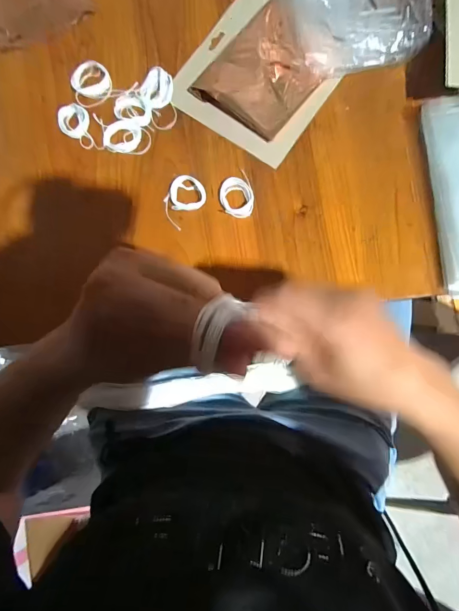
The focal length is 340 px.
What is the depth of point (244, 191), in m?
0.369
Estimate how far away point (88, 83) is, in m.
0.393
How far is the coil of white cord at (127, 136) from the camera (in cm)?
38.6
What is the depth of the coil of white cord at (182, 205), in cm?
37.4
